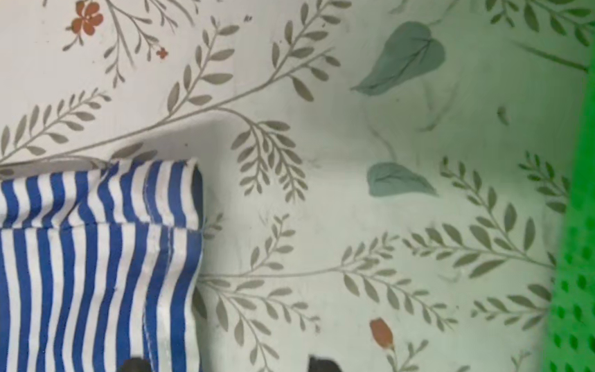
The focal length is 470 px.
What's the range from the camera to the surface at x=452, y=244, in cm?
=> Estimated at 16.9 centimeters.
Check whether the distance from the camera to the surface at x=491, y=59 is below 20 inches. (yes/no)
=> yes
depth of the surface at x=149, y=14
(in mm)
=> About 162 millimeters from the camera.
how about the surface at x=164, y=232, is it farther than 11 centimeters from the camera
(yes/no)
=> yes
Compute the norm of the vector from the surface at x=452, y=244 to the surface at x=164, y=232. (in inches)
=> Roughly 3.9 inches in a straight line.
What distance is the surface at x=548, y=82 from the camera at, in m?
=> Depth: 0.165 meters.
